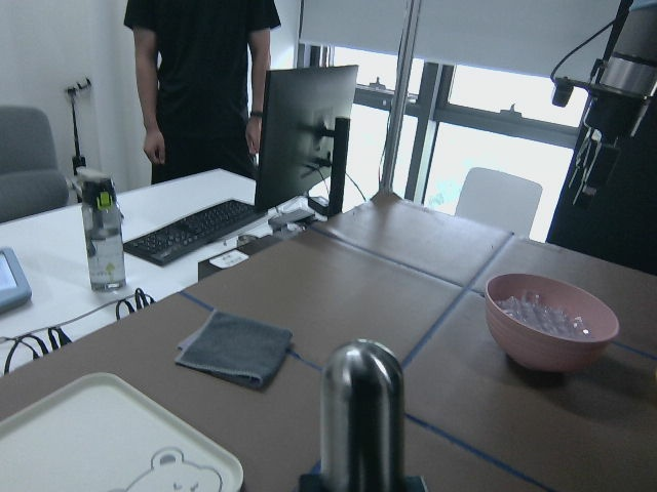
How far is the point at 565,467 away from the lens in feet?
1.887

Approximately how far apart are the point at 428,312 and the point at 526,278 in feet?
0.585

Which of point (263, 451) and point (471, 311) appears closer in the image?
point (263, 451)

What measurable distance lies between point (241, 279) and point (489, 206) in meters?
1.516

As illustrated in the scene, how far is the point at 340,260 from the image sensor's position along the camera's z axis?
3.323ft

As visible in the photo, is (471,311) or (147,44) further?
(147,44)

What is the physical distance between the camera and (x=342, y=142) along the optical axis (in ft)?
4.084

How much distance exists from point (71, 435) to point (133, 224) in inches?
32.97

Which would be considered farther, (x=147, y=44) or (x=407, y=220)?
(x=147, y=44)

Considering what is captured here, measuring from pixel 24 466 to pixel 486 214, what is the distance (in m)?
1.954

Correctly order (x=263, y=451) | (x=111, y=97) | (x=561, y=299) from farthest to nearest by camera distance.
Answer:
(x=111, y=97), (x=561, y=299), (x=263, y=451)

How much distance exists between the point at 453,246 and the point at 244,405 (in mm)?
701

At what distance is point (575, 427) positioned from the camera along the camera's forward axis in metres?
0.640

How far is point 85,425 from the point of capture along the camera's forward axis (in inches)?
21.81

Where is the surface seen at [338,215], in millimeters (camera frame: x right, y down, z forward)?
(24, -87, 1253)

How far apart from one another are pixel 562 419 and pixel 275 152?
0.775 m

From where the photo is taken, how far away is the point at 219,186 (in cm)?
164.2

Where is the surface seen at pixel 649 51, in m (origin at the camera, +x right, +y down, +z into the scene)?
(0.420, -0.259, 0.621)

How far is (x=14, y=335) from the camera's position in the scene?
839 mm

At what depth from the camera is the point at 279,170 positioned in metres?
1.143

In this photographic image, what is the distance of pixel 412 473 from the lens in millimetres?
547

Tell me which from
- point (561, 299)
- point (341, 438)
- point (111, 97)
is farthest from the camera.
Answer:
point (111, 97)

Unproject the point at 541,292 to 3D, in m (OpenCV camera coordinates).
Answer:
(0.371, 0.077, 0.833)
